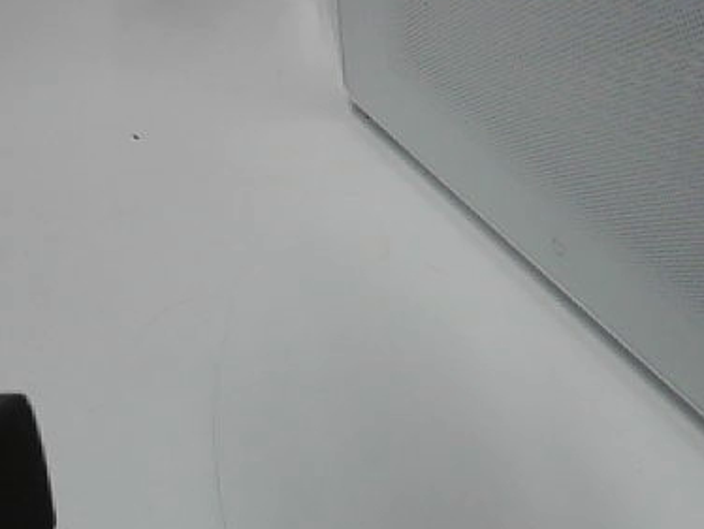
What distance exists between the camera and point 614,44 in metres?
0.328

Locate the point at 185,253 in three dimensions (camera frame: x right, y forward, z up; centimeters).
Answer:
(-8.8, 50.2, 0.6)

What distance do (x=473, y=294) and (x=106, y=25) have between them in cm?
33.3

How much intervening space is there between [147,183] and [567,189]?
251 mm

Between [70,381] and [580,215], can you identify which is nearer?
[580,215]

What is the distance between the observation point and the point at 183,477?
41.5 cm

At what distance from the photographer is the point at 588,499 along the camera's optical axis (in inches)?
15.51

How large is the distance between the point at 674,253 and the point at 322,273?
19.2cm

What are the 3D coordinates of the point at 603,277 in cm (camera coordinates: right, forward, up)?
(11.3, 41.1, -0.6)

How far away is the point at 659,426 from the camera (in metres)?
0.414

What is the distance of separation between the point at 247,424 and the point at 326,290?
84mm

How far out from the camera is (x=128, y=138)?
0.564 meters

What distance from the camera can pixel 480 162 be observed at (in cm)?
45.9

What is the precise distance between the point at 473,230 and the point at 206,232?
0.145 m

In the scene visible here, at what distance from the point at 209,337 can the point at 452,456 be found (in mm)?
135

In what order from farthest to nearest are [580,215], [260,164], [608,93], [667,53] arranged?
[260,164] > [580,215] > [608,93] > [667,53]

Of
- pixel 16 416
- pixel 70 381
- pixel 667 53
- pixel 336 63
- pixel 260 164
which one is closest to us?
pixel 16 416

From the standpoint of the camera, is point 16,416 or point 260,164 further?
point 260,164

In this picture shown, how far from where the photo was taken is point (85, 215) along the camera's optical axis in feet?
1.718

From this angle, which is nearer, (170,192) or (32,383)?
(32,383)

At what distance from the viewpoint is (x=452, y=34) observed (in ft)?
1.380

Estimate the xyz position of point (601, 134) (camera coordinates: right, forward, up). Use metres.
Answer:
(0.098, 0.360, 0.051)

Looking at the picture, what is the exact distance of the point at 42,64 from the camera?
615 mm
